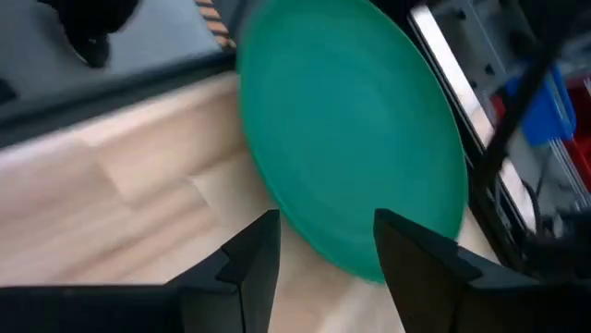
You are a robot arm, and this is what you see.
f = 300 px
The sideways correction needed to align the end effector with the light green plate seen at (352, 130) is 3.5 cm to the right.
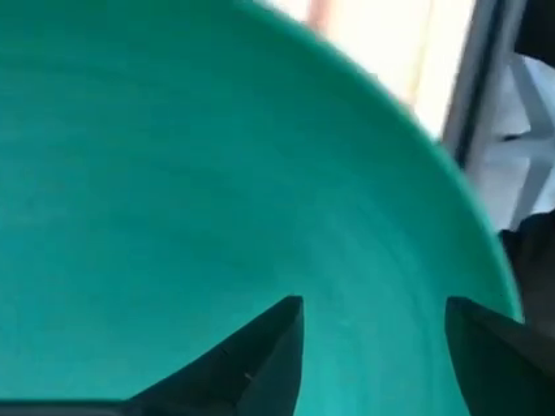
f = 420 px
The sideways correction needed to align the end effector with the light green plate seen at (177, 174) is 6.2 cm to the left.
